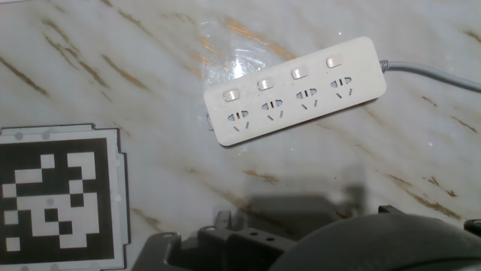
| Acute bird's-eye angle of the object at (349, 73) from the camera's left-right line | 18° |
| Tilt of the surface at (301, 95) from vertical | 89° |
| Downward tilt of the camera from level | 89° |
